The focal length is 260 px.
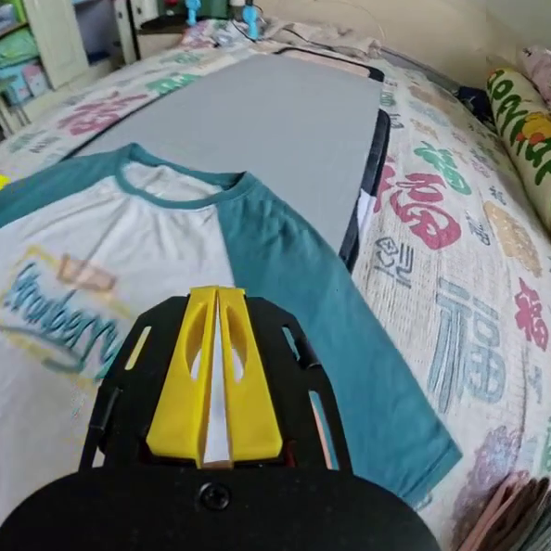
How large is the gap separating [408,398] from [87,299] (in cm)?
39.8

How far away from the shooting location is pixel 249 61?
0.801 metres

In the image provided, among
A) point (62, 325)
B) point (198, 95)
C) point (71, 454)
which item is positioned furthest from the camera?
point (198, 95)

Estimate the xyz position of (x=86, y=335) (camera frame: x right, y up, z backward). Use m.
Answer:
(-0.206, -0.065, -0.232)

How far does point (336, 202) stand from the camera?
1.304ft

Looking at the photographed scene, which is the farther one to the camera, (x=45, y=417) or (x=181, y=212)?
(x=181, y=212)

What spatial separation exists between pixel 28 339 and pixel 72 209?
8.47 inches

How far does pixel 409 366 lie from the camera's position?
293mm

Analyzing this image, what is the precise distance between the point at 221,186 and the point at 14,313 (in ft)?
1.128

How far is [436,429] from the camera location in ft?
0.836

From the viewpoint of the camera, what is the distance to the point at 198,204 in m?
0.343

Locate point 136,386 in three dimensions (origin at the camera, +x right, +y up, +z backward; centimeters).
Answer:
(-4.0, -3.3, -6.5)

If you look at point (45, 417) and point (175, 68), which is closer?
point (45, 417)

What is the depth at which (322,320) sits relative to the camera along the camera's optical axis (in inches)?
11.25

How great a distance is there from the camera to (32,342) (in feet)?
0.694

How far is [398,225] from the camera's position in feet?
1.355

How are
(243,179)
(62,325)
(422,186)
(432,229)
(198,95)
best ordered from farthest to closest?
(198,95) > (422,186) > (432,229) > (243,179) > (62,325)

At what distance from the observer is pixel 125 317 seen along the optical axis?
25.1 cm

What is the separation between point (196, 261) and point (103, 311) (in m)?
0.125

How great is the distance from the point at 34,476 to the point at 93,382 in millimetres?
134

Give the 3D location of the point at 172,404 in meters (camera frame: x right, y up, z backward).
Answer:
(-0.027, -0.036, -0.062)

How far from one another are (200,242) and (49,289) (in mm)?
210

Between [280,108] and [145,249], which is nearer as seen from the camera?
[145,249]
